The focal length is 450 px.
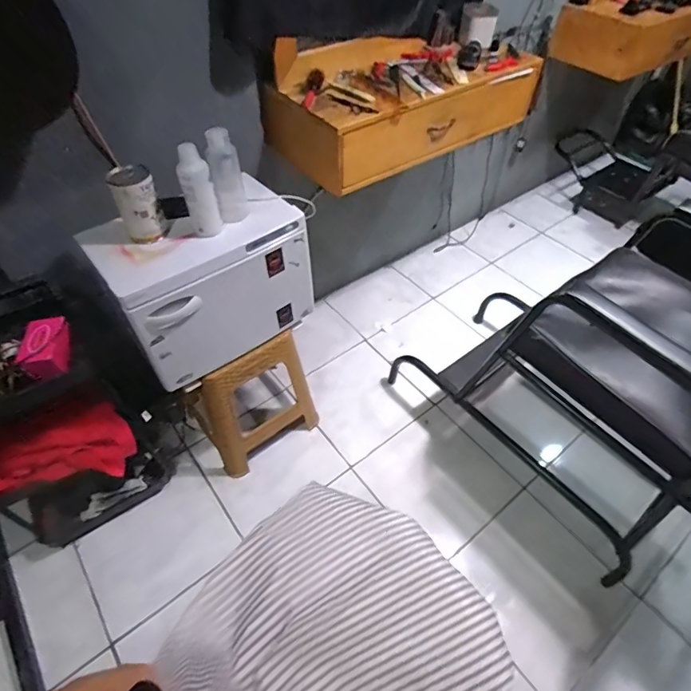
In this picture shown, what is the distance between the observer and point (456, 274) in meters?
2.120

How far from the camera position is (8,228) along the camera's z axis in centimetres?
91.8

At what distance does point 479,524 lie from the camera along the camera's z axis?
4.403 ft

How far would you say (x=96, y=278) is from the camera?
3.468ft

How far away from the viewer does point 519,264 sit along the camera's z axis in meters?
2.128

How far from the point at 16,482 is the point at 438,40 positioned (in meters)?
1.710

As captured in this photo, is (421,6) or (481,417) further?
(481,417)

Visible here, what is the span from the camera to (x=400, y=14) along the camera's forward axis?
1.305m

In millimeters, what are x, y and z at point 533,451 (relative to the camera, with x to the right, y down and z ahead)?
(679, 382, 1609)

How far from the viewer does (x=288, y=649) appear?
872 mm

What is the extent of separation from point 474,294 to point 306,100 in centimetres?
119.4

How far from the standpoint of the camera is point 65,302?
104.9cm

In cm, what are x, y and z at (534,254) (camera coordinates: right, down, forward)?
(91.4, -44.3, 215.8)

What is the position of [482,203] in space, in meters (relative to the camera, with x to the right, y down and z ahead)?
(0.671, -0.694, 2.183)

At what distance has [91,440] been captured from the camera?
1090 mm

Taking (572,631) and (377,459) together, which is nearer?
(572,631)

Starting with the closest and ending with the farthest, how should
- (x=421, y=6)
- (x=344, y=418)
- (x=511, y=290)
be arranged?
(x=421, y=6), (x=344, y=418), (x=511, y=290)

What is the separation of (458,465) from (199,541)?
83.3 cm

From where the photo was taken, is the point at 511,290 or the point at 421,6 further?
the point at 511,290

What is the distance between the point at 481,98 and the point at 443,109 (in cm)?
14.0

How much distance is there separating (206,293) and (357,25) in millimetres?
891

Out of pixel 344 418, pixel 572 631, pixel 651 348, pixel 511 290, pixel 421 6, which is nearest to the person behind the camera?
pixel 651 348

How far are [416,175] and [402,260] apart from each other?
39.8 cm
